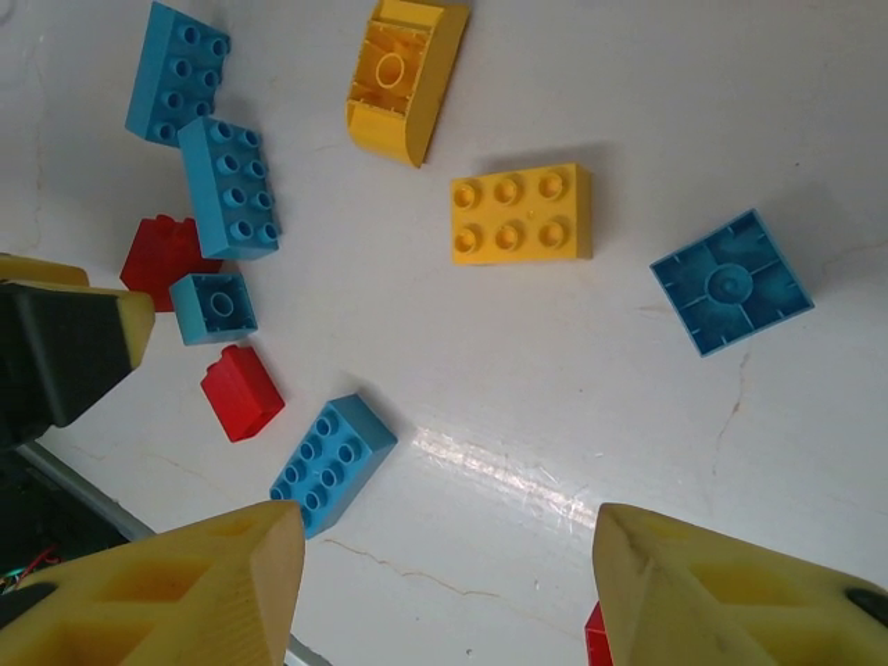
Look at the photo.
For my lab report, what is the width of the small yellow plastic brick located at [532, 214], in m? Looks like 0.031 m.
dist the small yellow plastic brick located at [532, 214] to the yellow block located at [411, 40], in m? Somewhere around 0.084 m.
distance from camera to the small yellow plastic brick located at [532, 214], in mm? Around 187 mm.
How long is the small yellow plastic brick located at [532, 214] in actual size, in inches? It's about 1.9 in long.
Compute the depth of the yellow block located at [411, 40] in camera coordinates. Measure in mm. Roughly 205 mm from the viewpoint.
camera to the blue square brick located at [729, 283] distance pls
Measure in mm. The depth is 163 mm.
